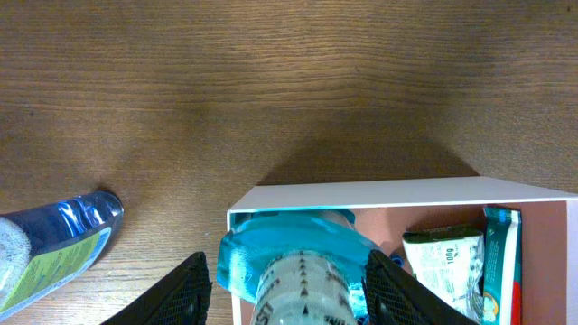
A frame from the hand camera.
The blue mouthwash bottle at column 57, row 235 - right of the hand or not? No
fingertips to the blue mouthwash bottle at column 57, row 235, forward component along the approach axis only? 0.082 m
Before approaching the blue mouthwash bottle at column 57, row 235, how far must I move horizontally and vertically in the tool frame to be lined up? Left: 0.155 m; down: 0.056 m
